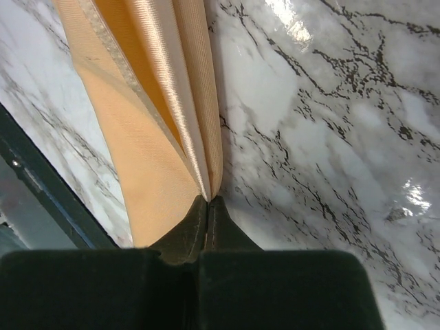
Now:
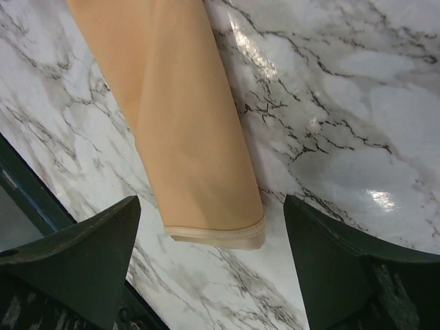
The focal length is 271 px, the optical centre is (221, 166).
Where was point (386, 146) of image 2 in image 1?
out of view
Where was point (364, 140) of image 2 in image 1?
out of view
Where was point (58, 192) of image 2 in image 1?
[96, 211]
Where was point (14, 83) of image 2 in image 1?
[44, 77]
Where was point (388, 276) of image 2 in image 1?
on the gripper
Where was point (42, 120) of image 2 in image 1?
[84, 133]
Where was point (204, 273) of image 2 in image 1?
out of view
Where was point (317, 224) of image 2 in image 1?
on the gripper
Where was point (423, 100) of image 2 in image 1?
out of view
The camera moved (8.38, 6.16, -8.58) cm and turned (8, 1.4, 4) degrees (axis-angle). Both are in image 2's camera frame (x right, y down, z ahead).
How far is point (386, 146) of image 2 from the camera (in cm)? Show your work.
In image 1: out of view, so can't triangulate
Estimated depth ≈ 13.1 cm
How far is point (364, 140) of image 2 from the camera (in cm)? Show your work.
In image 1: out of view, so can't triangulate
Estimated depth ≈ 13.5 cm
